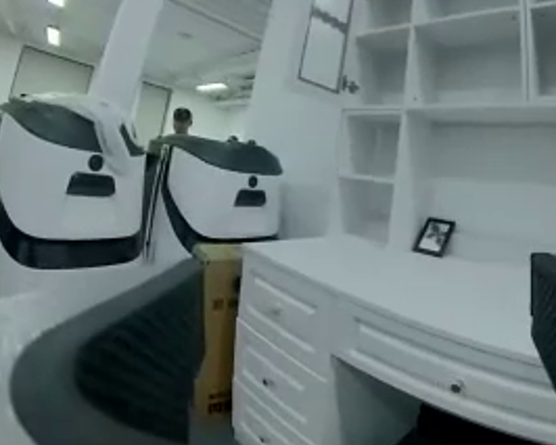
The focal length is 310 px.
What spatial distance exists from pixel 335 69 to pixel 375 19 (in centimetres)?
37.6

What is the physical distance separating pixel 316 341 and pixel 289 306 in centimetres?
11.9

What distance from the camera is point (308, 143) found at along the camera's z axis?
1.679m

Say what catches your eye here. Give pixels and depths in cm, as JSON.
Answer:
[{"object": "cabinet door", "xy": [325, 19], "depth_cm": 99.0}]

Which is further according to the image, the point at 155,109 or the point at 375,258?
the point at 155,109

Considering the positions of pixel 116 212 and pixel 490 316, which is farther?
pixel 116 212

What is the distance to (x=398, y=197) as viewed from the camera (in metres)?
1.013

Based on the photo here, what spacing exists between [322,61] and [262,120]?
1.034 m

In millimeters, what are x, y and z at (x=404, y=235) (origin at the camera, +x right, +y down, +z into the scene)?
(435, 61, 1081)

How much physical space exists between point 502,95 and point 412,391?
0.982 m

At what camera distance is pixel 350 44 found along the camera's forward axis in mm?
1093

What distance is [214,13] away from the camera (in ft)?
10.058

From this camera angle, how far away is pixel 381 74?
1.237 meters

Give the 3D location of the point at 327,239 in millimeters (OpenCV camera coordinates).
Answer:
(180, 66, 1217)

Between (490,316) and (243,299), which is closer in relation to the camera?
(490,316)

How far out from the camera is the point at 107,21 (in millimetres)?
3773

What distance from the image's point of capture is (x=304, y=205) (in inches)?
67.09

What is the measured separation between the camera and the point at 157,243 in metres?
1.478
